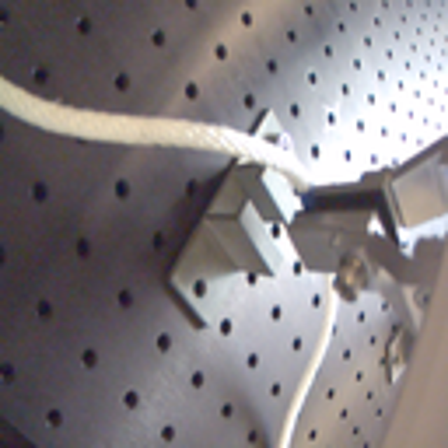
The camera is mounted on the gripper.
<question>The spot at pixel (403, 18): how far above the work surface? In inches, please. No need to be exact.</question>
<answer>It's 0 in up.</answer>
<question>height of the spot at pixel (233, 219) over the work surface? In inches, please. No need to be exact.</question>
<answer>Its height is 1 in.</answer>
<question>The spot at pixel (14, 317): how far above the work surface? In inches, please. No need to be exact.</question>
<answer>Its height is 0 in.</answer>
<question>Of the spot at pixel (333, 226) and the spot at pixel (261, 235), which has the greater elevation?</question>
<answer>The spot at pixel (333, 226) is higher.</answer>
